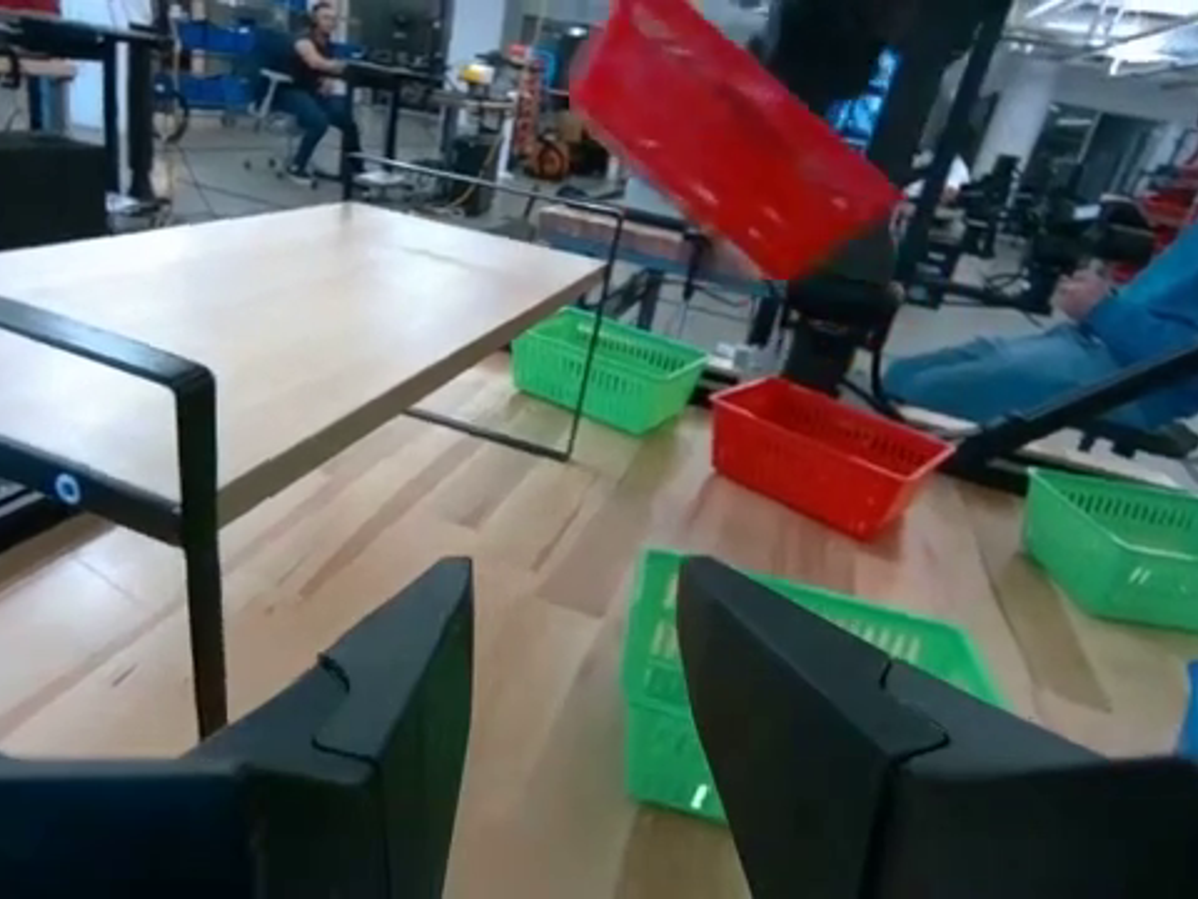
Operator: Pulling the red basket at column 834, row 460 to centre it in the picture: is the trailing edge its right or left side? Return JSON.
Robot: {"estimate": "right"}
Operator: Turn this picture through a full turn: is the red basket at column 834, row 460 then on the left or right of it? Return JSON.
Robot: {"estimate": "right"}
